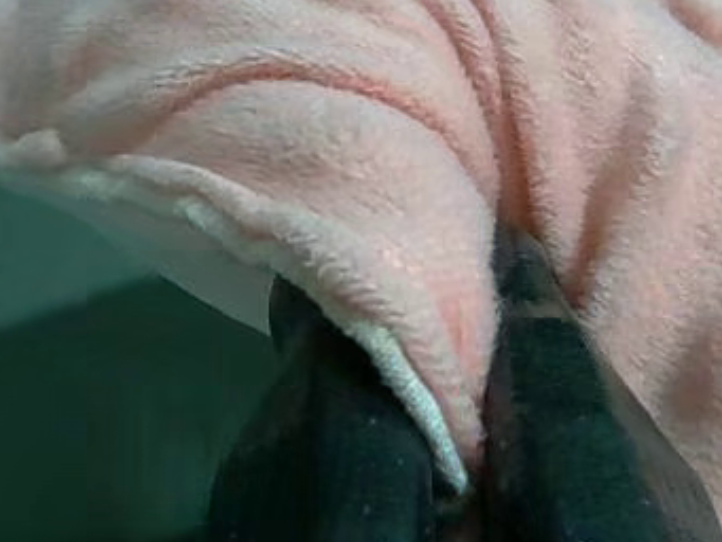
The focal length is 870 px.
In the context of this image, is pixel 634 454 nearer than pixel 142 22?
Yes

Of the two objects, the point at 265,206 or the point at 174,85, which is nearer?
the point at 265,206

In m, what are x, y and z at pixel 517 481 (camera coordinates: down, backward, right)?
(0.015, -0.062, 0.011)

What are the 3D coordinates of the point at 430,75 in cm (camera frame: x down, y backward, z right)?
(-2.3, -9.9, 0.8)

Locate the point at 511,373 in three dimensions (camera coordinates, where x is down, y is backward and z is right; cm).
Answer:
(0.8, -6.8, 1.2)

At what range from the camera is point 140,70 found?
0.331ft

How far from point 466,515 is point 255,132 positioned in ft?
0.14

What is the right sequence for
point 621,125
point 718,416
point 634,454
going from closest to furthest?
point 634,454 → point 718,416 → point 621,125

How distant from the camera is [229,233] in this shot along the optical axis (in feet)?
0.25

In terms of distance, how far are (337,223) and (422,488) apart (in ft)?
0.07

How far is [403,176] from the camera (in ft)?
0.26

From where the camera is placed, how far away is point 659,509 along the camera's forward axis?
60mm

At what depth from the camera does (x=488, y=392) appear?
69mm

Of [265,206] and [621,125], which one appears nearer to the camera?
[265,206]

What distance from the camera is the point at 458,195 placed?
0.269ft

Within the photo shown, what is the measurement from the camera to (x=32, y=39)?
121 millimetres

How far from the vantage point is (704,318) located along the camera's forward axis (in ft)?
0.30

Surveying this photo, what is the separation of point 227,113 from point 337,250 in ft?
0.10

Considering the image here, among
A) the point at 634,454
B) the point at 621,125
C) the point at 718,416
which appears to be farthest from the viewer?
the point at 621,125

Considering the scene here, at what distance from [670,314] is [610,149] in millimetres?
22

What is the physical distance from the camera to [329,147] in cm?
8.0

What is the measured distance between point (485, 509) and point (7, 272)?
36.1 centimetres
